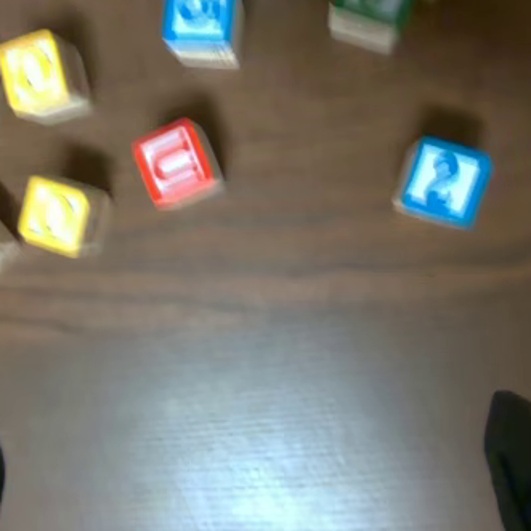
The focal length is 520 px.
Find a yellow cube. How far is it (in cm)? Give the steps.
Location: (37, 58)
Edges: (32, 33), (56, 121)
Span in pixels = √((56 − 32)² + (121 − 33)²) = 91 px
True span ≈ 4.4 cm
Depth = focal length × true span ÷ span in pixels = 520 × 4.4 ÷ 91 = 25.1 cm
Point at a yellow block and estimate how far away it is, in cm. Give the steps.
Location: (56, 206)
Edges: (23, 207), (86, 225)
Span in pixels = √((86 − 23)² + (225 − 207)²) = 66 px
True span ≈ 3.3 cm
Depth = focal length × true span ÷ span in pixels = 520 × 3.3 ÷ 66 = 26.0 cm
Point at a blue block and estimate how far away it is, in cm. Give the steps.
Location: (451, 169)
Edges: (431, 220), (456, 147)
Span in pixels = √((456 − 431)² + (220 − 147)²) = 77 px
True span ≈ 3.2 cm
Depth = focal length × true span ÷ span in pixels = 520 × 3.2 ÷ 77 = 21.6 cm
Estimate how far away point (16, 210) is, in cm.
28.3
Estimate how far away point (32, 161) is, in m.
0.278
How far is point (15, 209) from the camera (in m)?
0.283
